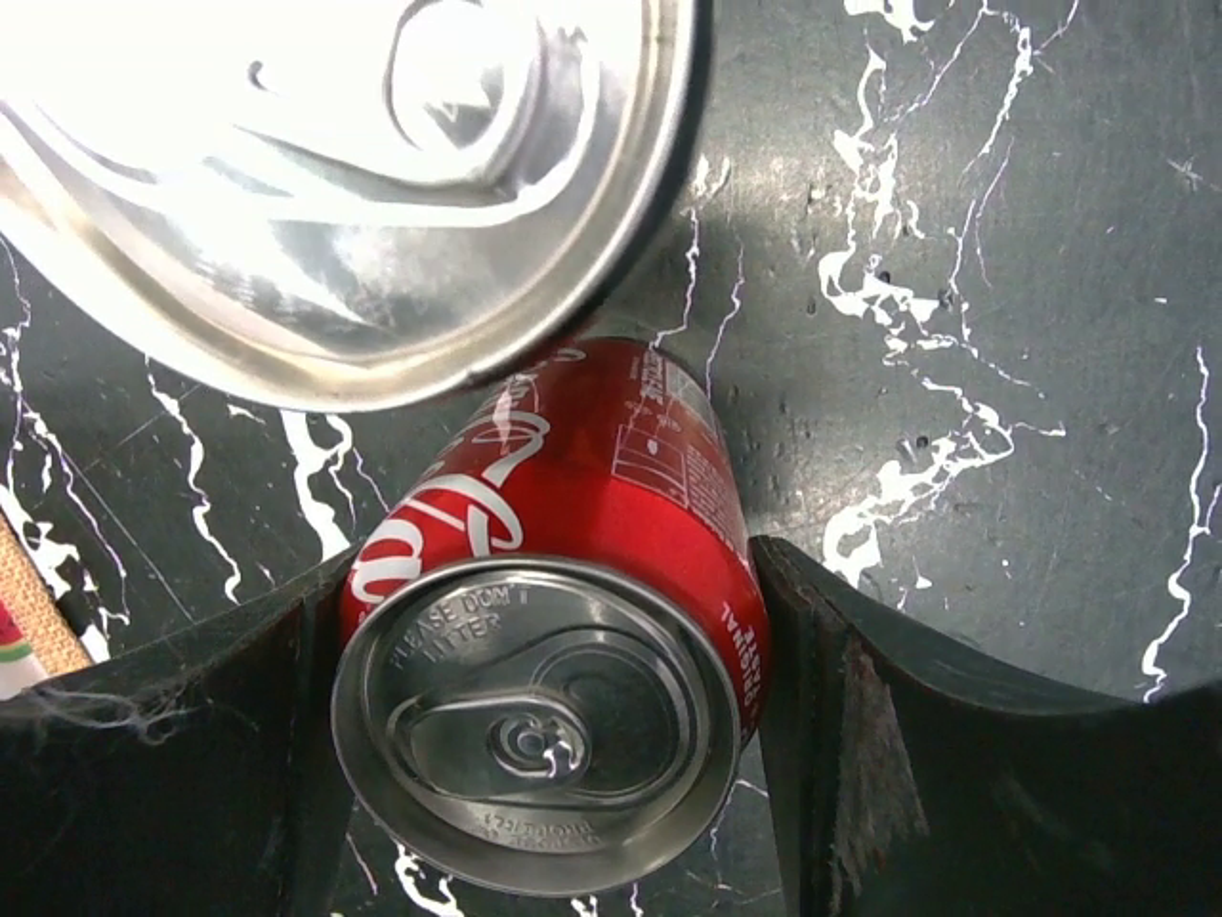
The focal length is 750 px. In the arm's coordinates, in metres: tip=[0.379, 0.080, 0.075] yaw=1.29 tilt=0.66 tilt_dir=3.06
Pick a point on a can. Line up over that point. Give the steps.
Can: at (548, 696)
Spot straight below the gripper: (571, 550)
Offset right in the image ≈ 0.009 m (measured parallel to the ground, though from here the point appears left of the landing spot)
Offset up in the image ≈ 0.006 m (measured parallel to the ground, though from here the point appears below the landing spot)
Image right, in the arm's axes = (cos(yaw), sin(yaw)) = (cos(1.29), sin(1.29)) = (0.277, 0.961)
Image up, in the arm's axes = (-sin(yaw), cos(yaw)) = (-0.961, 0.277)
Move = offset right * image right + offset up * image up = 0.009 * (0.277, 0.961) + 0.006 * (-0.961, 0.277) = (-0.003, 0.010) m
Goal = tip + move = (0.379, 0.080) + (-0.003, 0.010) = (0.376, 0.090) m
Distance to move = sqrt((-0.003)^2 + 0.010^2) = 0.010 m
Lined up to begin with (within 0.02 m)? 0.010 < 0.02, so yes
